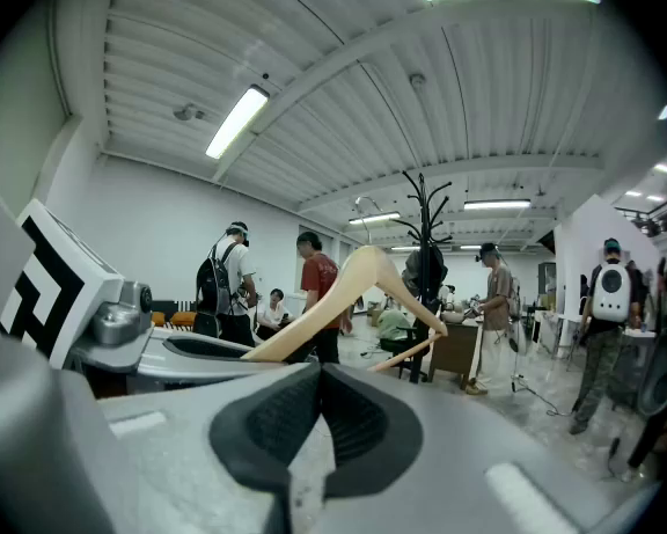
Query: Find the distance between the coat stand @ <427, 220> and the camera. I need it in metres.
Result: 0.891 metres.
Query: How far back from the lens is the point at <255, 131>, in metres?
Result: 1.639 metres.
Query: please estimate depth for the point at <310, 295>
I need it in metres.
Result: 1.338 metres.
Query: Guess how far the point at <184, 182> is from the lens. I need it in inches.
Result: 90.9 inches.
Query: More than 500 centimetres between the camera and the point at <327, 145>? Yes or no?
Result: No.
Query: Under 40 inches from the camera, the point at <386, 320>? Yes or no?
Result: No.
